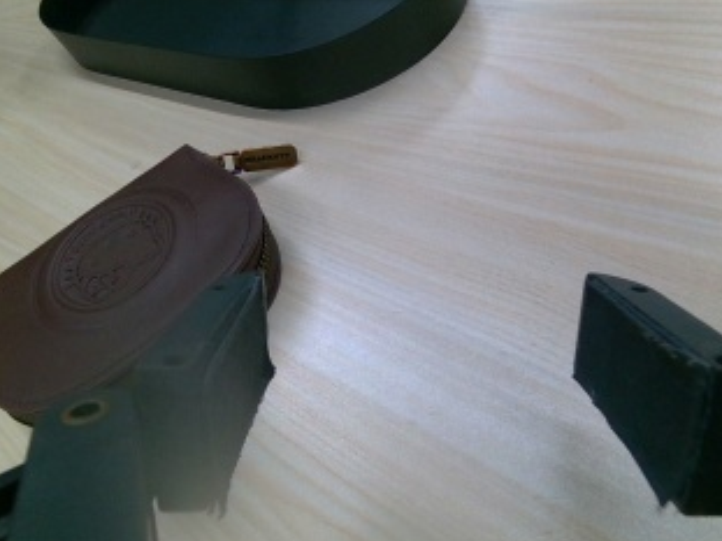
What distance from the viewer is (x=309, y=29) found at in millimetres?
278

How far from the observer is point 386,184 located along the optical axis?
201 mm

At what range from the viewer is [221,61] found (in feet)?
0.776

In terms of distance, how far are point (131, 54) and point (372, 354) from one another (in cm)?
22.7

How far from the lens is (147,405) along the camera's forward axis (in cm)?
6.9

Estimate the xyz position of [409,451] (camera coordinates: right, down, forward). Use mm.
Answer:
(14, 52, 143)

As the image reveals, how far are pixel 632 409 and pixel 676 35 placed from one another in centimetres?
18.8

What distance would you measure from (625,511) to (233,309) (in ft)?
0.350

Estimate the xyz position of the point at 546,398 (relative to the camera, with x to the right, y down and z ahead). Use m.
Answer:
(0.053, 0.036, 0.140)

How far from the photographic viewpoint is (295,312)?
181mm

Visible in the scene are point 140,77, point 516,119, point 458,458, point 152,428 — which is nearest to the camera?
point 152,428

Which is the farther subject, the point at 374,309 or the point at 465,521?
the point at 374,309

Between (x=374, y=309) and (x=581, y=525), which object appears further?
(x=374, y=309)

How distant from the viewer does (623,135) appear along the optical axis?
181 millimetres

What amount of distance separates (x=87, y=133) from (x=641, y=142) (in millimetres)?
280

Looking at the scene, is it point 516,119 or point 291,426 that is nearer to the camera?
point 291,426

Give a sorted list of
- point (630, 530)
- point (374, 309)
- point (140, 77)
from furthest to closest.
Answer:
point (140, 77) > point (374, 309) > point (630, 530)

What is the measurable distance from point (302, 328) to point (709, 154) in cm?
15.1

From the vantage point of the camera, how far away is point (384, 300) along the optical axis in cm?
17.3

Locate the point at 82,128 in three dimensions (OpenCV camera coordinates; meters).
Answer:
(-0.159, -0.081, 0.293)

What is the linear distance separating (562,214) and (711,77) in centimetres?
8.2

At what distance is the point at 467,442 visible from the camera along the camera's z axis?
140 mm

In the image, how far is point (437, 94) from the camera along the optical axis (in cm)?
22.2
